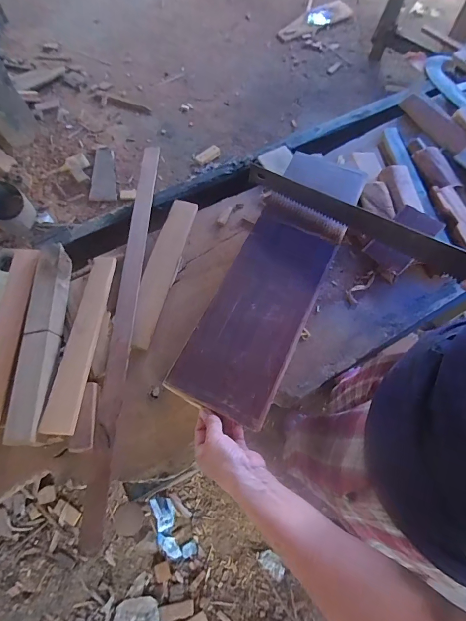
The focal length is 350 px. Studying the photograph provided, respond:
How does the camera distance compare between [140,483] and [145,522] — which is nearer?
[140,483]

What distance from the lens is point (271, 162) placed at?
0.773 m

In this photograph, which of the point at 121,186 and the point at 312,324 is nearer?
the point at 312,324

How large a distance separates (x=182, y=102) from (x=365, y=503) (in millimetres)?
2049

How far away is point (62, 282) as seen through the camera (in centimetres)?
62.3

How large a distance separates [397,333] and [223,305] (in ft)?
1.066

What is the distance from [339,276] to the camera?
664 mm

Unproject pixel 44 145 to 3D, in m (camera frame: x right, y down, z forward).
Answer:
(-0.950, -0.833, 1.759)

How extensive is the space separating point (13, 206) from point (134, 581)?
1.483m

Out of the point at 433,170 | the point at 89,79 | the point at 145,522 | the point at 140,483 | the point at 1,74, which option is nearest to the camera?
the point at 140,483

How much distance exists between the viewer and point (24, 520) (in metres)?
1.105

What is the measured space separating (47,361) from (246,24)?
257.6cm

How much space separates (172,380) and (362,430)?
0.251 meters

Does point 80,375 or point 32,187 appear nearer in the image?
point 80,375

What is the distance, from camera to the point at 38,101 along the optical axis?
188.4 cm

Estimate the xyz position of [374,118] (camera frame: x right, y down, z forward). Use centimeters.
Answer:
(34.7, -47.1, 85.7)

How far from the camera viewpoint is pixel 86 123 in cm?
184.2

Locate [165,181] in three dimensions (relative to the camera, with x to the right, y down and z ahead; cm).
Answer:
(-32.0, -61.3, 166.5)

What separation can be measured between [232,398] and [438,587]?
0.294 meters

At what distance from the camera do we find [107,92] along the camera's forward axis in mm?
1955

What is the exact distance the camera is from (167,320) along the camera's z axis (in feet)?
2.097

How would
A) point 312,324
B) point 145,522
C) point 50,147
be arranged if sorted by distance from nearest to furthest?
point 312,324 < point 145,522 < point 50,147

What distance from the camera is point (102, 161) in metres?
1.686
